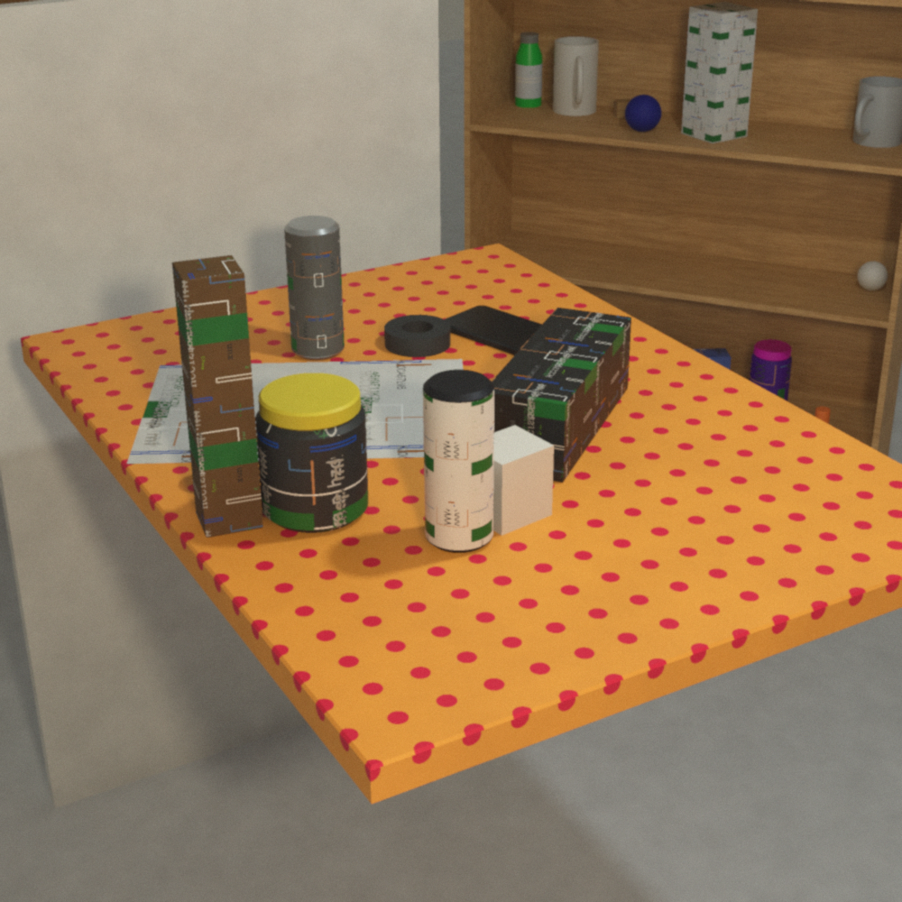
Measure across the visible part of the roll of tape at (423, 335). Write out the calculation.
Actual size ≈ 6.6 cm
Edges: (384, 335), (450, 335)
Size in the image = 450 - 384 = 66 px
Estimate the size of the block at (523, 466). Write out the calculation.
Actual size ≈ 7.7 cm
Edges: (523, 429), (523, 526)
Size in the image = 526 - 429 = 97 px
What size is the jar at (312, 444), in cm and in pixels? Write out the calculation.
Actual size ≈ 12.7 cm
Edges: (307, 372), (318, 532)
Size in the image = sqrt((318 - 307)^2 + (532 - 372)^2) = 160 px
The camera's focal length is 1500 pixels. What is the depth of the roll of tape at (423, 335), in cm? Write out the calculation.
Distance = focal length * actual size / size in the image = 1500 * 6.6 / 66 = 150.0 cm
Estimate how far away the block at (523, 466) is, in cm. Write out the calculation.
Distance = focal length * actual size / size in the image = 1500 * 7.7 / 97 = 119.1 cm
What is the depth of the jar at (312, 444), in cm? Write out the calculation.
Distance = focal length * actual size / size in the image = 1500 * 12.7 / 160 = 119.1 cm
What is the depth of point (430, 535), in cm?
115.0
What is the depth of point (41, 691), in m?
1.91
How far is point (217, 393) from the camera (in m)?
1.12
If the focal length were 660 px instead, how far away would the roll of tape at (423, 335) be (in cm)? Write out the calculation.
Distance = focal length * actual size / size in the image = 660 * 6.6 / 66 = 66.0 cm
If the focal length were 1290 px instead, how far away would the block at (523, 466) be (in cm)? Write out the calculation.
Distance = focal length * actual size / size in the image = 1290 * 7.7 / 97 = 102.4 cm
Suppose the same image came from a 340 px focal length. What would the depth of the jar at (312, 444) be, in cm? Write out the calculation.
Distance = focal length * actual size / size in the image = 340 * 12.7 / 160 = 27.0 cm
